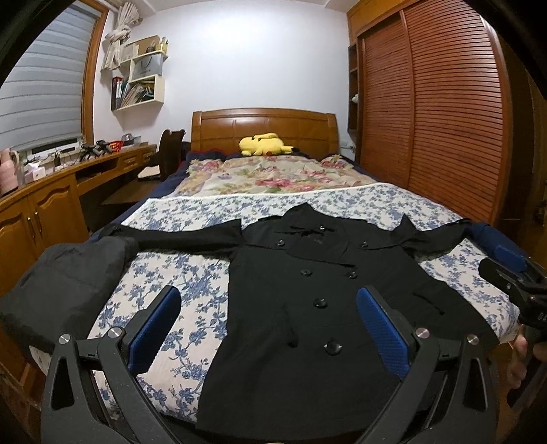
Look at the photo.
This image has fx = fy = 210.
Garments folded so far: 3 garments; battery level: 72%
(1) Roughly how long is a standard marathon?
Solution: About 42 kilometres
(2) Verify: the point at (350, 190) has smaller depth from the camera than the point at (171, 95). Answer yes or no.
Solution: yes
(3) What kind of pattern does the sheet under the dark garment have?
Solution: A blue floral print
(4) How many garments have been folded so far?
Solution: 3 garments have been folded so far.
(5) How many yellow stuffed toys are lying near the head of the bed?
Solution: There is one yellow stuffed toy.
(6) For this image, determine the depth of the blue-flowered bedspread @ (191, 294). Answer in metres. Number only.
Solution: 0.37
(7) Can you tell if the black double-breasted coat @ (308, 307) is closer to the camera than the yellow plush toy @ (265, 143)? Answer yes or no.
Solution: yes
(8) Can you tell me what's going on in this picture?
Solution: A black coat with its sleeves spread out is lying on a bed in a bedroom, with gripper fingers reaching in from the bottom of the view.
